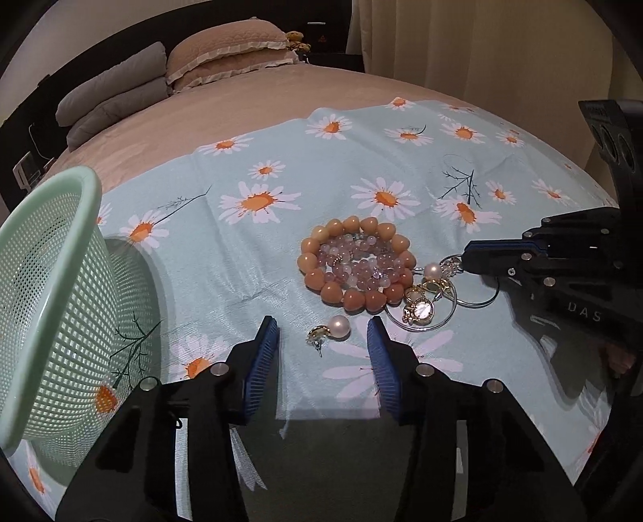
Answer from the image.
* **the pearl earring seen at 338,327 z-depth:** 12.2 centimetres
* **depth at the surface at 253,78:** 70.1 centimetres
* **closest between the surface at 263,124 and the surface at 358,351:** the surface at 358,351
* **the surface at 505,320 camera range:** 11.4 centimetres
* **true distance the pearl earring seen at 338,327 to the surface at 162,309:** 10.5 centimetres
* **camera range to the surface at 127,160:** 28.0 centimetres
